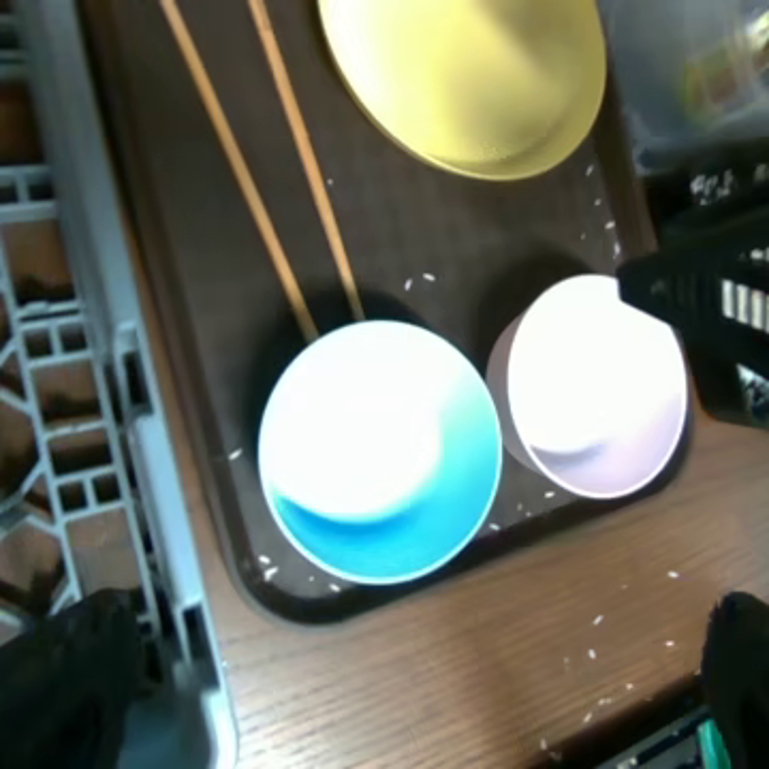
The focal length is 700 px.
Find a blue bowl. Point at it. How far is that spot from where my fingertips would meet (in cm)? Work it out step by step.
Where the fingertips would meet: at (408, 631), depth ≈ 9.5 cm
Blue bowl: at (377, 447), depth ≈ 36.1 cm
Ahead = object depth − fingertip depth = 36.1 − 9.5 = 26.6 cm
Right of the fingertips ≈ -1.9 cm
Down from the fingertips ≈ -0.2 cm
Total distance = √(ahead² + right² + down²) = √(26.6² + (-1.9)² + (-0.2)²) = 26.7 cm
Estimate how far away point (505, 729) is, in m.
0.387
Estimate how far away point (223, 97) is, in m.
0.347
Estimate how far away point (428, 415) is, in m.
0.363
